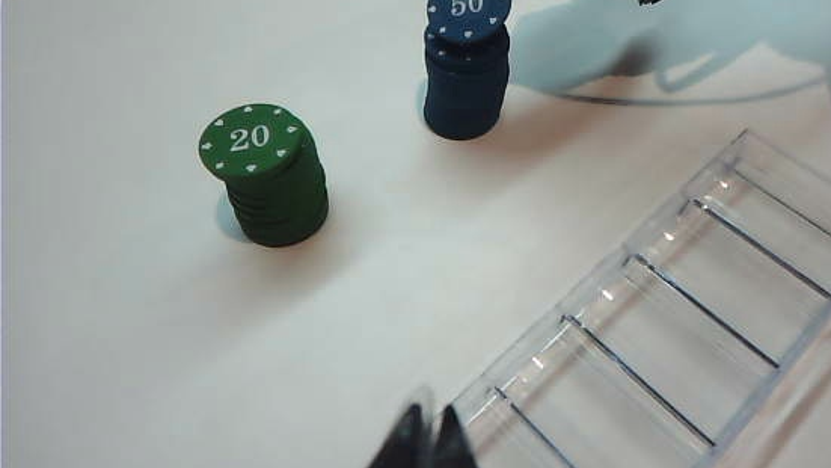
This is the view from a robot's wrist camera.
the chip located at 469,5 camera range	0.295 metres
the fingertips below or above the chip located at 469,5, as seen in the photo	below
